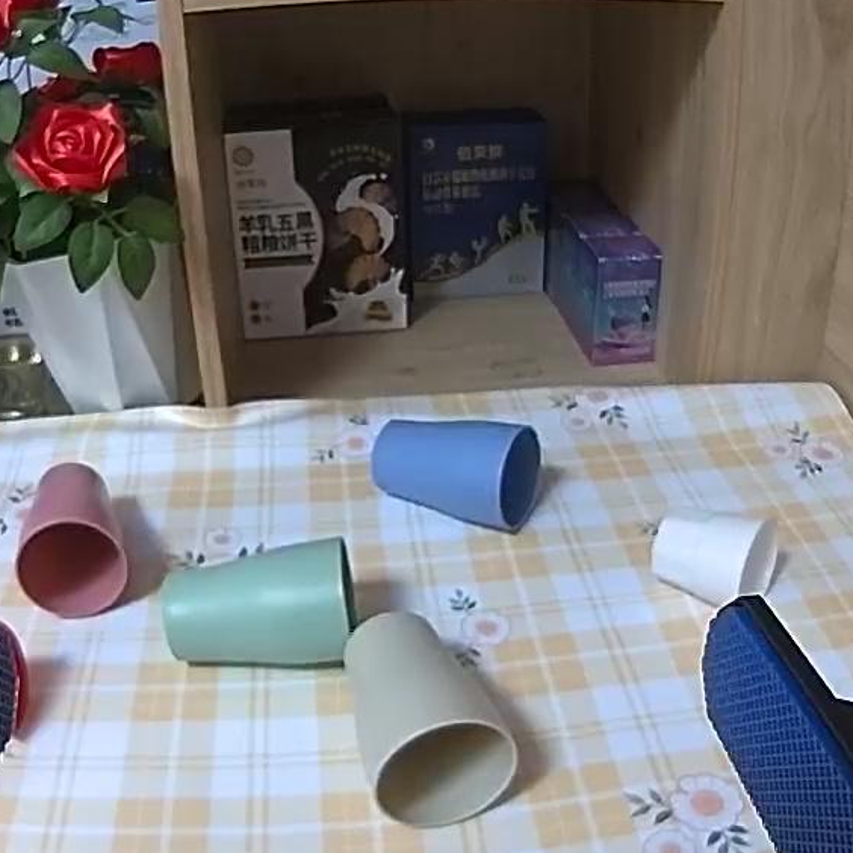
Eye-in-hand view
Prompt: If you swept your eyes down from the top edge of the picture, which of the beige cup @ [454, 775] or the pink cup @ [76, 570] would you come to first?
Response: the pink cup

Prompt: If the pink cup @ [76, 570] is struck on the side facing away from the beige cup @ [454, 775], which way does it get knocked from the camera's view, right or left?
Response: right

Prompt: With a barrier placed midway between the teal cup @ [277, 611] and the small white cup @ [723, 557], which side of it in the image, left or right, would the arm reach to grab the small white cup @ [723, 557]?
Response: right

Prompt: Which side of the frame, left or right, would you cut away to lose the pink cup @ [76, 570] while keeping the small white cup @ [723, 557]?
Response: left

